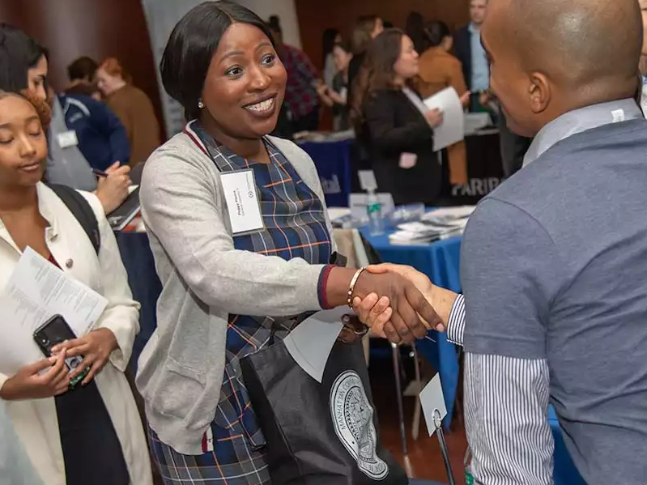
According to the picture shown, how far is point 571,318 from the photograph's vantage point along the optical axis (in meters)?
1.29

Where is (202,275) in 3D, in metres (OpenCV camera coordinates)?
(-0.21, 0.06, 2.00)

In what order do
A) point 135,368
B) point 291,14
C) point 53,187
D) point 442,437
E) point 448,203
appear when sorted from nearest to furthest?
point 442,437 < point 53,187 < point 135,368 < point 448,203 < point 291,14

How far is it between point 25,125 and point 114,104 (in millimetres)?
6539

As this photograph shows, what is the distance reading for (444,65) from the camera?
8.58 metres

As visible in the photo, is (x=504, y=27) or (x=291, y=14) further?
(x=291, y=14)

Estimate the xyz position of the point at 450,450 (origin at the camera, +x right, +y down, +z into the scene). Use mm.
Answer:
(499, 816, 4463)

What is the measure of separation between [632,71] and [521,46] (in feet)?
0.46

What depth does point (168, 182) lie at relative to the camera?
211 cm

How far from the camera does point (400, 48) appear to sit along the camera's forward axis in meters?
6.29

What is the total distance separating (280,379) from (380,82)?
4.61 meters

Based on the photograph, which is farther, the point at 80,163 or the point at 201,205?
the point at 80,163

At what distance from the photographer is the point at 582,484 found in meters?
2.34

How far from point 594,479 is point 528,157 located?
39 cm

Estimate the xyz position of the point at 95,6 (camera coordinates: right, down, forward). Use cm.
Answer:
(-277, -288, 1390)

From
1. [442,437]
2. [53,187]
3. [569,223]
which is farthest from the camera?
[53,187]

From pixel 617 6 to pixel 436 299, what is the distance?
696mm

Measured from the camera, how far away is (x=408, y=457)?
452 centimetres

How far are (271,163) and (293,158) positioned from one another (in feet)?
0.29

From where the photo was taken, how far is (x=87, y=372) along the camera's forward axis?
8.69 ft

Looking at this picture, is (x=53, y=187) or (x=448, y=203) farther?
(x=448, y=203)

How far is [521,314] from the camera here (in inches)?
51.0

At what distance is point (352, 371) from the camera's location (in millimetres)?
2113
